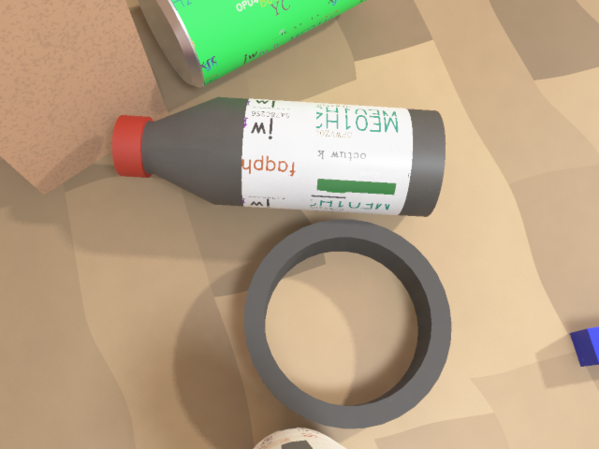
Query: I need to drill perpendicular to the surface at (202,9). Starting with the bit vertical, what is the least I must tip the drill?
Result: 39 deg
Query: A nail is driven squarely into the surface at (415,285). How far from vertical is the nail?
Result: 90 deg
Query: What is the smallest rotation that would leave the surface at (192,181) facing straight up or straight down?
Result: 69 deg
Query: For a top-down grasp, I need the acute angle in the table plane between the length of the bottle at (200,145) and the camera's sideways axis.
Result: 3 deg
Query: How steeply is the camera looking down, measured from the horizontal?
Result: 70 deg
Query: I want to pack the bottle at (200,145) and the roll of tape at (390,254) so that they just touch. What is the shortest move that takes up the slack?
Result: 4mm
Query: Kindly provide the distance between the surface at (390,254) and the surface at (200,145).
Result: 103mm
